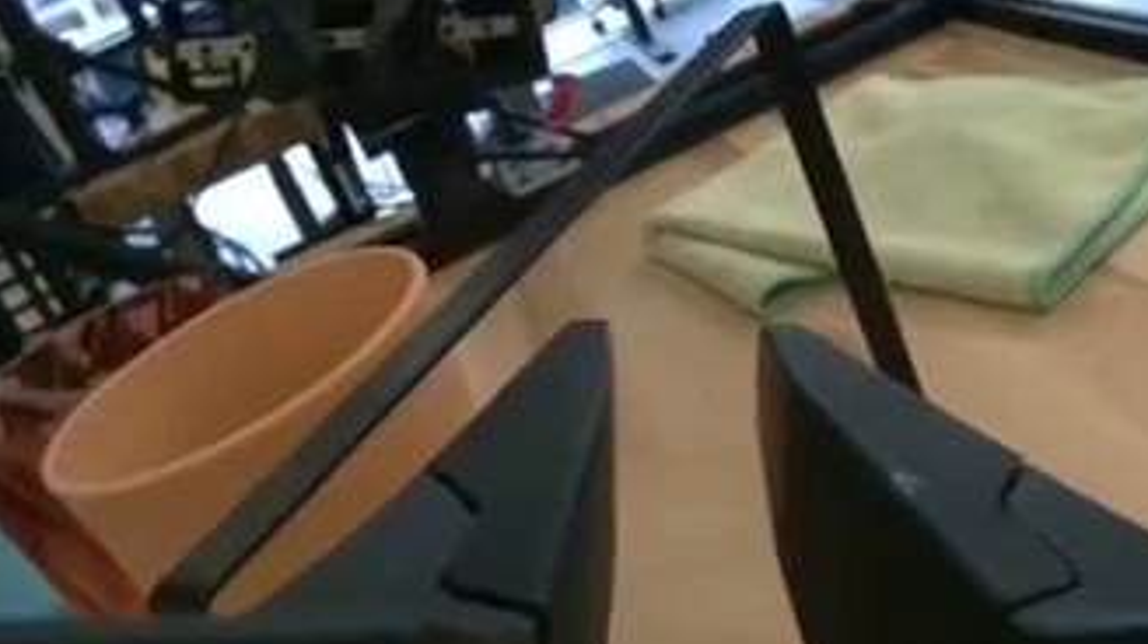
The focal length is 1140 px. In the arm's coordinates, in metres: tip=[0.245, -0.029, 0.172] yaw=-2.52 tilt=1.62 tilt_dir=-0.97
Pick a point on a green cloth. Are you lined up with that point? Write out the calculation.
Green cloth: pixel (1016, 173)
Where the gripper would land if lowered vertically: below the image
Gap right in the image ≈ 0.124 m
Gap up in the image ≈ 0.396 m
Image right, in the arm's axes = (cos(yaw), sin(yaw)) = (cos(-2.52), sin(-2.52)) = (-0.813, -0.582)
Image up, in the arm's axes = (-sin(yaw), cos(yaw)) = (0.582, -0.813)
Move = gap right × image right + gap up × image up = 0.124 × (-0.813, -0.582) + 0.396 × (0.582, -0.813) = (0.130, -0.394) m
Target = tip + move = (0.245, -0.029) + (0.130, -0.394) = (0.375, -0.423) m
Length of the move = √(0.130² + (-0.394)²) = 0.415 m
Lined up (within 0.02 m)? 0.415 ≥ 0.02, so no
